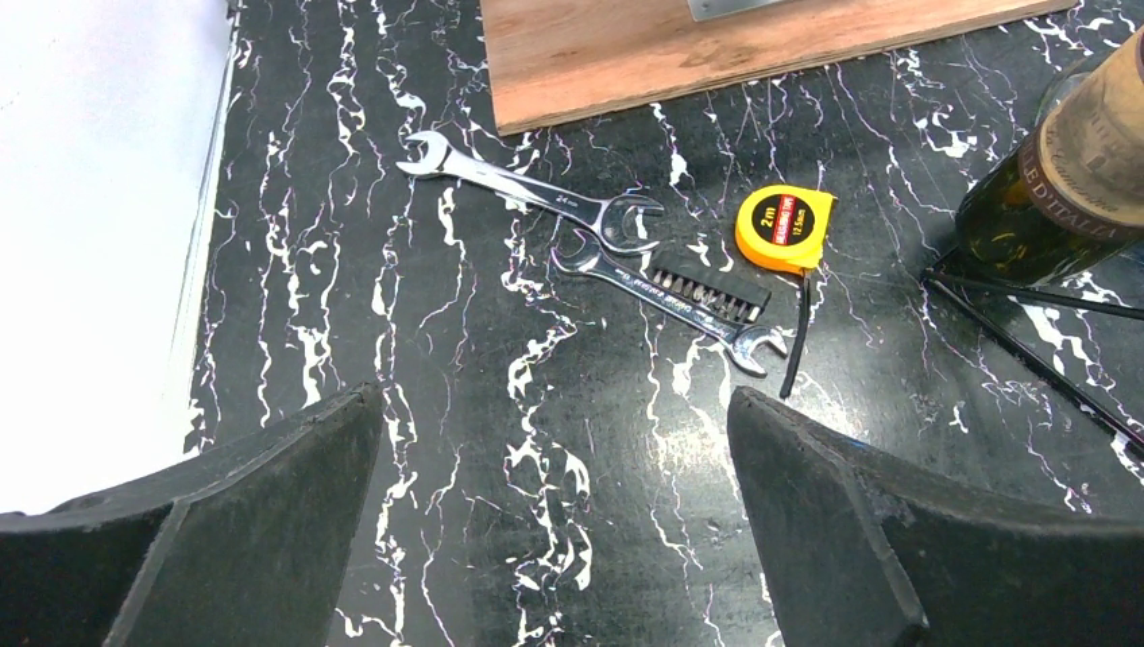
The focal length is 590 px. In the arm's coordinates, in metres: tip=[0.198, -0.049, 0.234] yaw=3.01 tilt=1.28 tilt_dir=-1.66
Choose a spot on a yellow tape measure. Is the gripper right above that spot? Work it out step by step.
Yellow tape measure: pixel (787, 225)
Where the gripper would land: (614, 501)
Error right in the image ≈ 0.120 m
Error up in the image ≈ 0.168 m
Image right, in the arm's axes = (cos(yaw), sin(yaw)) = (cos(3.01), sin(3.01)) = (-0.991, 0.131)
Image up, in the arm's axes = (-sin(yaw), cos(yaw)) = (-0.131, -0.991)
Move = error right · image right + error up · image up = 0.120 · (-0.991, 0.131) + 0.168 · (-0.131, -0.991) = (-0.141, -0.151) m
New position = tip + move = (0.198, -0.049) + (-0.141, -0.151) = (0.057, -0.200) m
Distance to move = √((-0.141)² + (-0.151)²) = 0.207 m
Lined up (within 0.02 m)? 0.207 ≥ 0.02, so no
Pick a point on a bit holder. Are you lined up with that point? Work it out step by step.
Bit holder: pixel (703, 290)
Where the gripper would land: (614, 501)
Error right in the image ≈ 0.065 m
Error up in the image ≈ 0.134 m
Image right, in the arm's axes = (cos(yaw), sin(yaw)) = (cos(3.01), sin(3.01)) = (-0.991, 0.131)
Image up, in the arm's axes = (-sin(yaw), cos(yaw)) = (-0.131, -0.991)
Move = error right · image right + error up · image up = 0.065 · (-0.991, 0.131) + 0.134 · (-0.131, -0.991) = (-0.082, -0.124) m
New position = tip + move = (0.198, -0.049) + (-0.082, -0.124) = (0.116, -0.173) m
Distance to move = √((-0.082)² + (-0.124)²) = 0.149 m
Lined up (within 0.02 m)? 0.149 ≥ 0.02, so no
